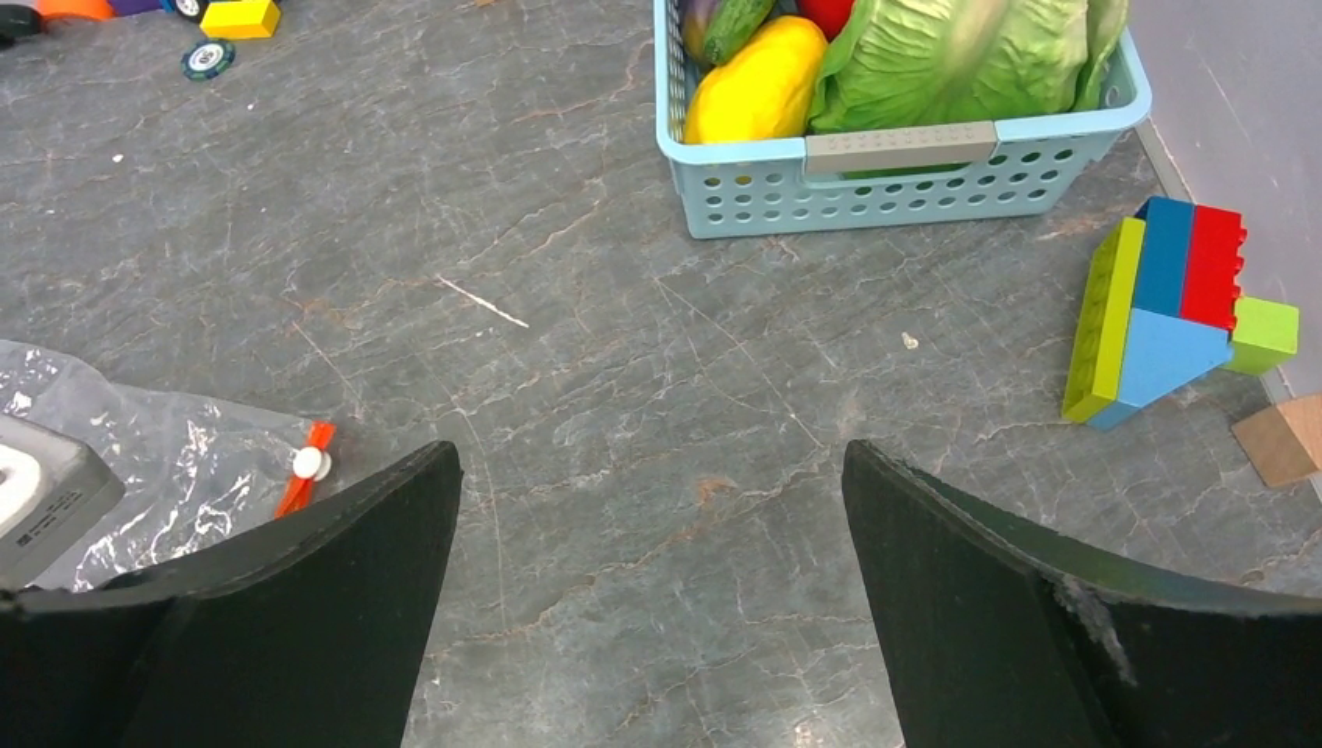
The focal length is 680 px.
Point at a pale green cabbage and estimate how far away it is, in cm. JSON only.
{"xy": [934, 61], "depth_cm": 28.9}
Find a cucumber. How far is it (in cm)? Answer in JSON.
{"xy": [717, 47], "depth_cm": 35.3}
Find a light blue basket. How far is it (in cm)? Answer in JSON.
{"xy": [755, 187], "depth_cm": 32.6}
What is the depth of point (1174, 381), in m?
0.283
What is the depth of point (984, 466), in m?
0.309
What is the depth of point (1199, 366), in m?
0.283
